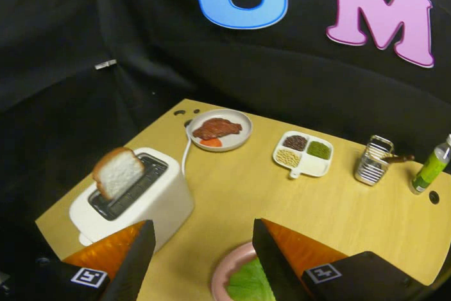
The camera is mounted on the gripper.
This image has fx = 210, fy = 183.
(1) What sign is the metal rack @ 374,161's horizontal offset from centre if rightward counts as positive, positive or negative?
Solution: positive
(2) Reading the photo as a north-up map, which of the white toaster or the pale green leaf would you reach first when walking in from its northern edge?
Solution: the white toaster
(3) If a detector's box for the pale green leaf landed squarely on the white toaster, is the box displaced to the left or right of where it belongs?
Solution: left
